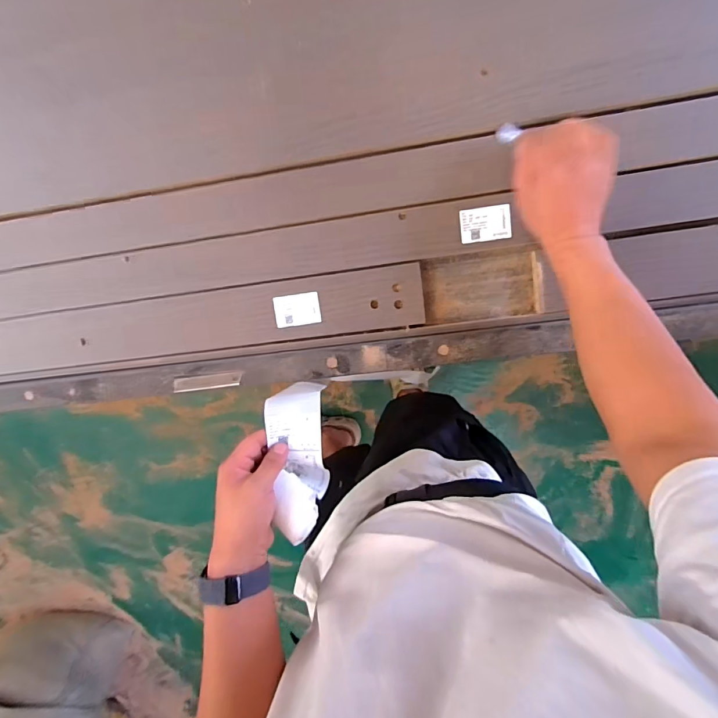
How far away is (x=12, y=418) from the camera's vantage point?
58.80 inches

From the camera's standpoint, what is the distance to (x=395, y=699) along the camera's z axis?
0.903 feet

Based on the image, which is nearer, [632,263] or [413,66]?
[413,66]

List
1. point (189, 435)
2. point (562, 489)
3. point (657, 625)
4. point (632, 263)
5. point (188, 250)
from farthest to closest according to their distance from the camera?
point (189, 435), point (562, 489), point (632, 263), point (188, 250), point (657, 625)

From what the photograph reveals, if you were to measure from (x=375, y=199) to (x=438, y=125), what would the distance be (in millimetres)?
110

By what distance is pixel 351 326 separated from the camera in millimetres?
572

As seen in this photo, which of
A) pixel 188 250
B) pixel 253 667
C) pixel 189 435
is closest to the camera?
pixel 253 667

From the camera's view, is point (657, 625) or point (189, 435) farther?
point (189, 435)

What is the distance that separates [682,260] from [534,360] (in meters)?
0.603

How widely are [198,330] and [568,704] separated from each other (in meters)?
0.582

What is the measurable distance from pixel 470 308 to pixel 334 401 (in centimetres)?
90.9

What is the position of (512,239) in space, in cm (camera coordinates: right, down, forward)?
(18.8, -14.6, 53.2)

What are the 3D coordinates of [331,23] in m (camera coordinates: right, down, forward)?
(-0.032, -0.400, 0.518)

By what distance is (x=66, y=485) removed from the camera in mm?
1628

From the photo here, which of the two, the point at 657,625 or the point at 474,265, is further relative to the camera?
the point at 474,265

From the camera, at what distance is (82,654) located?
152.5cm

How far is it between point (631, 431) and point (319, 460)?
299 millimetres

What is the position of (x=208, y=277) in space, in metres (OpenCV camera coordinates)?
(-0.218, -0.119, 0.632)

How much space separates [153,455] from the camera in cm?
145.2

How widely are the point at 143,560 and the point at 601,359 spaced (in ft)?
5.453

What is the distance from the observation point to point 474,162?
20.06 inches

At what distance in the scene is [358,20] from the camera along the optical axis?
515mm

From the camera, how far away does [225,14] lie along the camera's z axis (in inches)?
20.66
